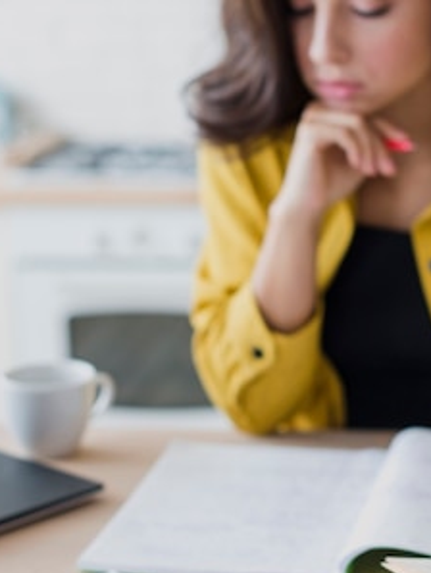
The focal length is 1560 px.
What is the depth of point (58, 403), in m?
1.564
